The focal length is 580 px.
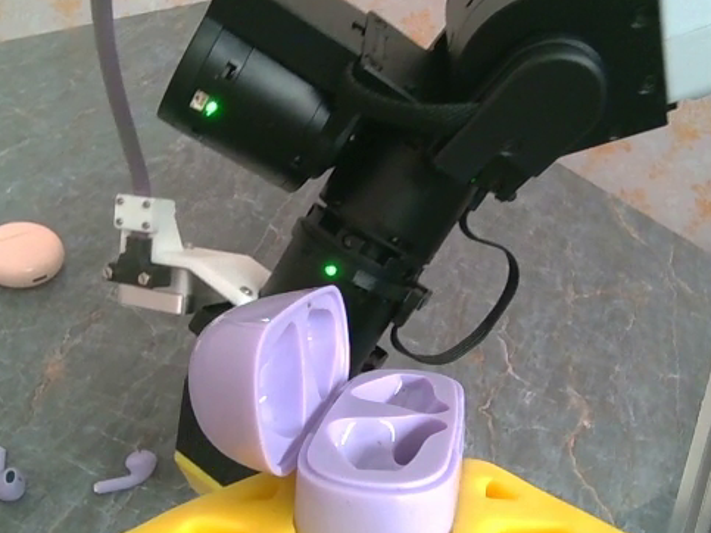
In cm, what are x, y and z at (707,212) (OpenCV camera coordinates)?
(41.0, -6.3, 66.2)

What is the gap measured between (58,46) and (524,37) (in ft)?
1.84

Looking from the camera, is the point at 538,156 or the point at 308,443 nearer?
the point at 308,443

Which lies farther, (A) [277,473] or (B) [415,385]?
(B) [415,385]

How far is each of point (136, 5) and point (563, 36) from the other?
634mm

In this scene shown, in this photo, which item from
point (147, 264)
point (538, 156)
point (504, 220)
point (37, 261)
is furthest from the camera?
point (504, 220)

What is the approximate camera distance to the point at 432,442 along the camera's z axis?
0.245ft

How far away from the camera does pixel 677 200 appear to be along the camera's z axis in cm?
67.7

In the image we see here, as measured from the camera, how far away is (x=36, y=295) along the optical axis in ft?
1.24

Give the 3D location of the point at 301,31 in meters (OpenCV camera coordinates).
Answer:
(-0.018, -0.077, 0.193)

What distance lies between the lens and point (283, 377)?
0.08 meters

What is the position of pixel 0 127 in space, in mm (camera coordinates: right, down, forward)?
(-290, -114, 481)

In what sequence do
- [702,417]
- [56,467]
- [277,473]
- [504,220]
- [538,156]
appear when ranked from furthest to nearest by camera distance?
[504,220] → [702,417] → [56,467] → [538,156] → [277,473]

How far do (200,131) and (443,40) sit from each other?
0.11 meters

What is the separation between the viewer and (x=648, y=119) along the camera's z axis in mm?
186

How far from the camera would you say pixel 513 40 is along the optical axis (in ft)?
0.57

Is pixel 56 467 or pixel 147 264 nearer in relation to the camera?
pixel 147 264

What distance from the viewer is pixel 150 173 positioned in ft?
1.60

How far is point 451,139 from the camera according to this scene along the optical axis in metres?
0.19

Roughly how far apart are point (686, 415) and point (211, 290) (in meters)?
0.39

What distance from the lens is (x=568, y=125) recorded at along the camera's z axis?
0.582 feet

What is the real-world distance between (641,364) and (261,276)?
36.2 cm

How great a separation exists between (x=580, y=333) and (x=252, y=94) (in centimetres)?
38.1
